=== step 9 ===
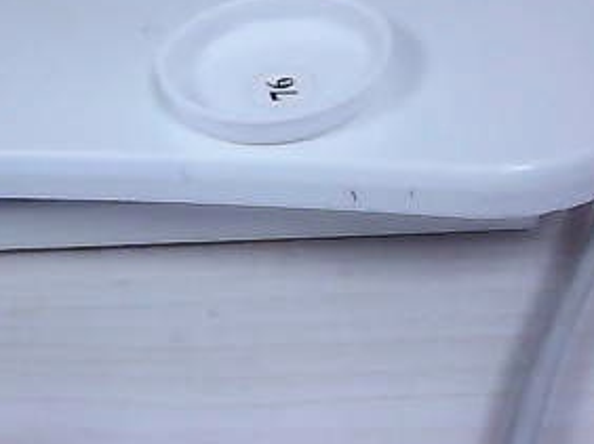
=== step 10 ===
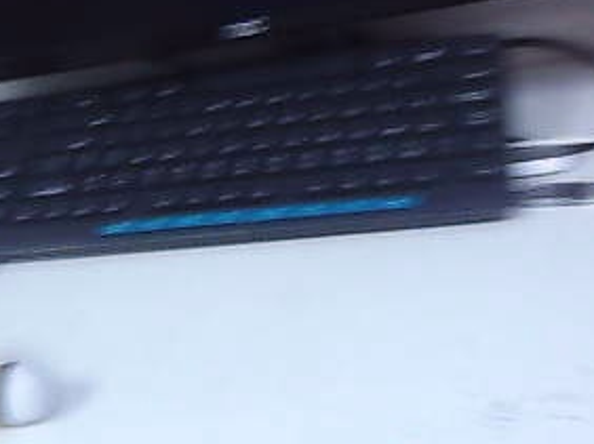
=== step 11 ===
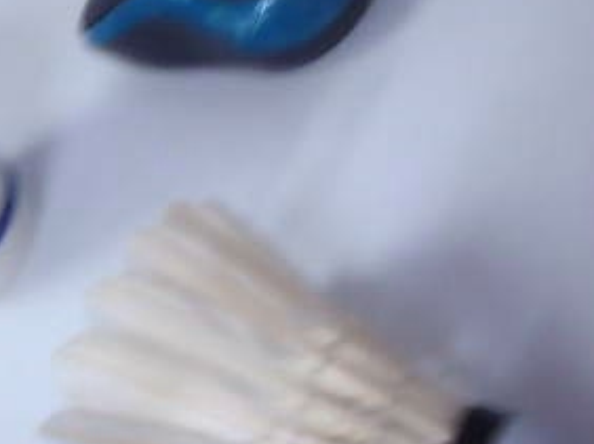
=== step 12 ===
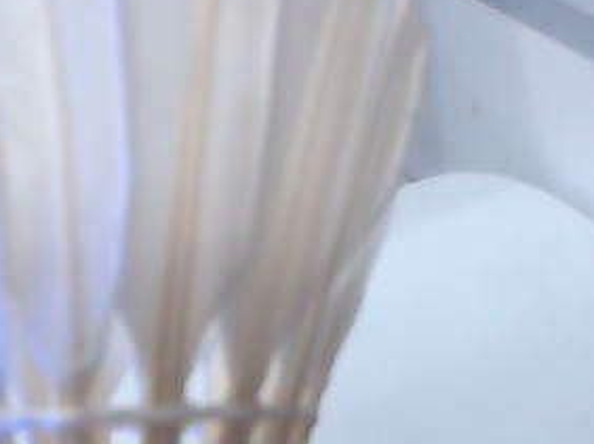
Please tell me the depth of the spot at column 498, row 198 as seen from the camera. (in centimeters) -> 47.9cm
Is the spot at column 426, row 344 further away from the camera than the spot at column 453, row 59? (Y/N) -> N
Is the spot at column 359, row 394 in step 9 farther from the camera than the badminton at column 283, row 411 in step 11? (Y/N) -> Y
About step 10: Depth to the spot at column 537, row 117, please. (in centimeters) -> 59.6cm
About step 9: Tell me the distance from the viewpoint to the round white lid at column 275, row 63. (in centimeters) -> 28.0cm
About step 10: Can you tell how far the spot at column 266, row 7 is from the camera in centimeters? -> 56.0cm
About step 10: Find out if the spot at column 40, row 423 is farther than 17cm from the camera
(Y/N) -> Y
